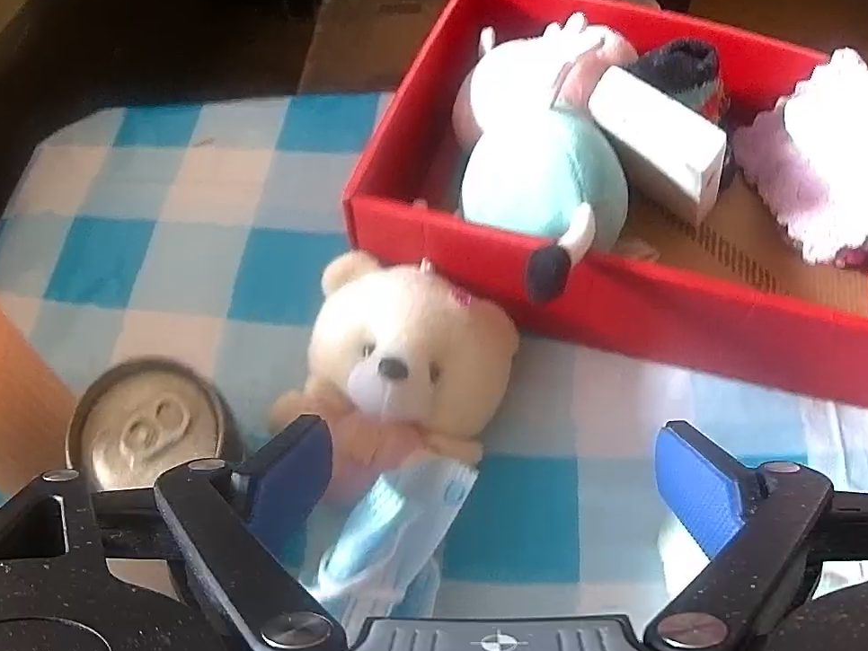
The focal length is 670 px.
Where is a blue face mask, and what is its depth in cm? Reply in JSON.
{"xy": [393, 525], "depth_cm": 19.3}
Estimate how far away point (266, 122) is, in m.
0.374
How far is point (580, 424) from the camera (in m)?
0.286
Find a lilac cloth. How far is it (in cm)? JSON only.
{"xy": [788, 175], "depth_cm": 32.4}
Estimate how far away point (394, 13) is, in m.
0.469
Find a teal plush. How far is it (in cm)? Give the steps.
Location: (554, 175)
Opposite edges: (469, 157), (627, 187)
Apparent size = sqrt((627 - 469)**2 + (187 - 157)**2) = 161 px
Physical size ~ 6.8 cm
Distance = focal length * physical size / apparent size = 670 * 6.8 / 161 = 28.3 cm
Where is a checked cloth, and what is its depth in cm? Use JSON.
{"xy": [141, 247], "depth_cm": 31.8}
